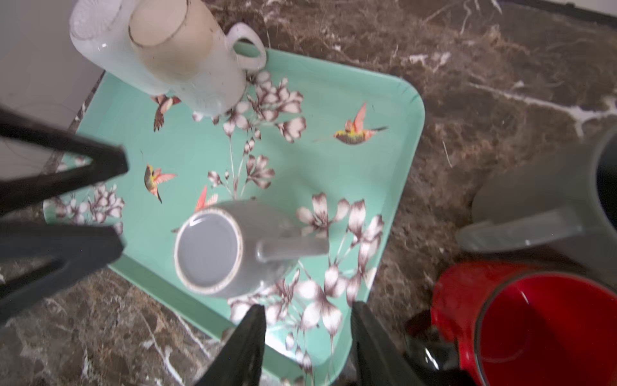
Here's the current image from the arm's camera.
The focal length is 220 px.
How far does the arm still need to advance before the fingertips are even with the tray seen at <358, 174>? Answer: 0.156 m
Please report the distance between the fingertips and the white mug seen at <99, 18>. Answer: 0.348 m
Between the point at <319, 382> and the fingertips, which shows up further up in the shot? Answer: the fingertips
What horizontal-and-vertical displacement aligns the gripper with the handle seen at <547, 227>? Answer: right by 0.127 m, then up by 0.021 m
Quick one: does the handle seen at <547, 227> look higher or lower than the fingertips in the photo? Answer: higher
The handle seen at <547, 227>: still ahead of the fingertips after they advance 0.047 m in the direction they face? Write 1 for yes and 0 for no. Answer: 0
